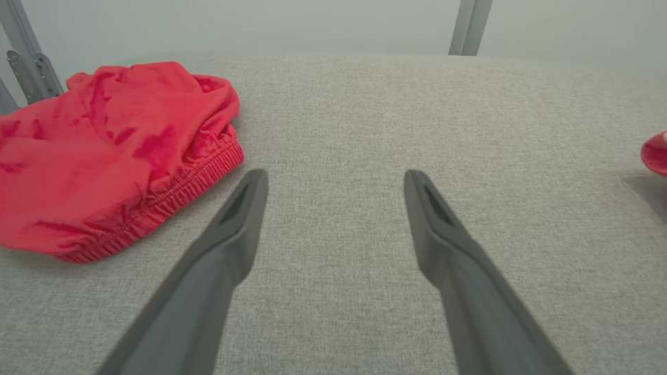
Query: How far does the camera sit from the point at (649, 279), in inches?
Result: 7.9 in
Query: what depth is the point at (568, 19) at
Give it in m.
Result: 0.752 m
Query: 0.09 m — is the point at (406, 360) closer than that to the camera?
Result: No
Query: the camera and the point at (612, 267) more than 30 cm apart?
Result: No
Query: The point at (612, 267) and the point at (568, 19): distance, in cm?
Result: 78.8 cm
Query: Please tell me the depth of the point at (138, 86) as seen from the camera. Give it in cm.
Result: 31.5 cm
